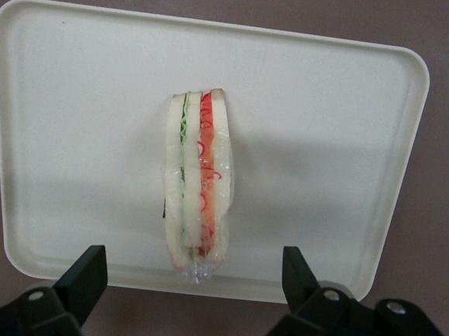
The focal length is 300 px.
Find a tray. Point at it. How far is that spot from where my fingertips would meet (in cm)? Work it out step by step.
Where the fingertips would meet: pixel (197, 250), depth: about 16.3 cm
Tray: pixel (71, 120), depth: about 27.8 cm
Ahead = object depth - fingertip depth = 27.8 - 16.3 = 11.5 cm
Right of the fingertips: about -12.5 cm
Down from the fingertips: about -8.5 cm
Distance = sqrt(ahead^2 + right^2 + down^2) = sqrt(11.5^2 + (-12.5)^2 + (-8.5)^2) = 19.0 cm
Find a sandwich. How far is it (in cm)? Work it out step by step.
Position in the image: (195, 182)
Edges: (164, 185), (233, 186)
Apparent size = sqrt((233 - 164)^2 + (186 - 185)^2) = 69 px
True size: about 5.0 cm
Depth = focal length * true size / apparent size = 300 * 5.0 / 69 = 21.7 cm
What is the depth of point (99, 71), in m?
0.267
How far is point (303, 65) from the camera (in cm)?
26.5
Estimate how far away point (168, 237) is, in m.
0.207
